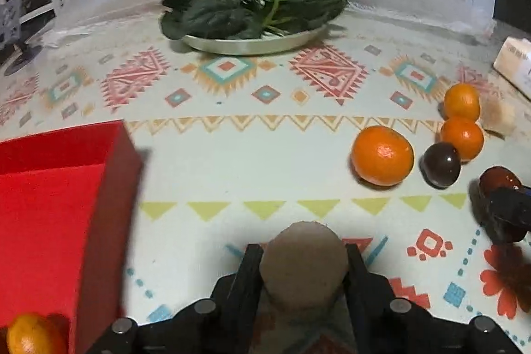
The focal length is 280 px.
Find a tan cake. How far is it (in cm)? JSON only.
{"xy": [303, 266], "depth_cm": 10.2}
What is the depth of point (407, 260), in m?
0.139
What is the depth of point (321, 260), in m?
0.104
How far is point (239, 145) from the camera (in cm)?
17.6
